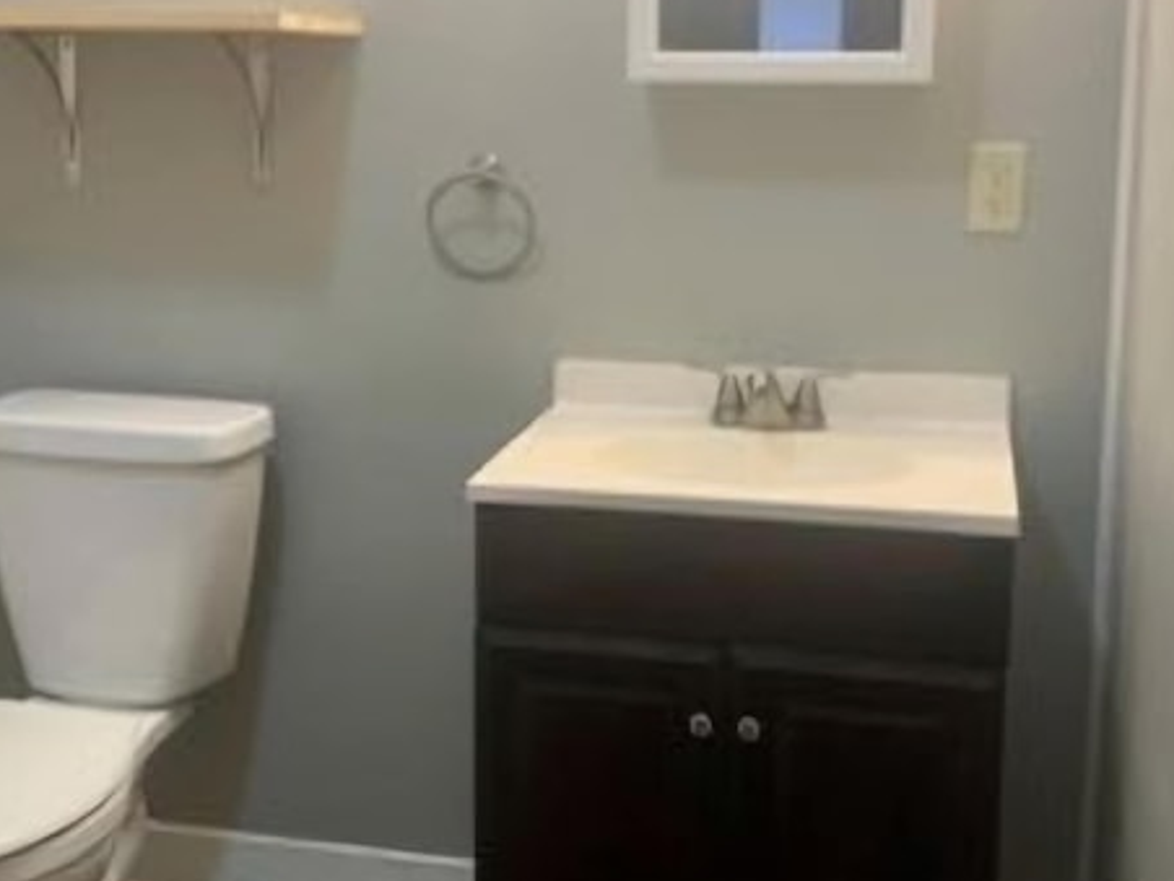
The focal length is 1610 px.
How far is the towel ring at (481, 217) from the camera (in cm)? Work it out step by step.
Edge pixels: (483, 153), (483, 283)
Actual span ≈ 18.9 cm
Span in pixels = 283 - 153 = 130 px
Depth = focal length · actual span / span in pixels = 1610 · 18.9 / 130 = 234.1 cm
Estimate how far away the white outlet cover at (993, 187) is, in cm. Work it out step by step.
Edge pixels: (999, 140), (993, 234)
Actual span ≈ 12.7 cm
Span in pixels = √((999 - 993)² + (234 - 140)²) = 94 px
Depth = focal length · actual span / span in pixels = 1610 · 12.7 / 94 = 217.5 cm
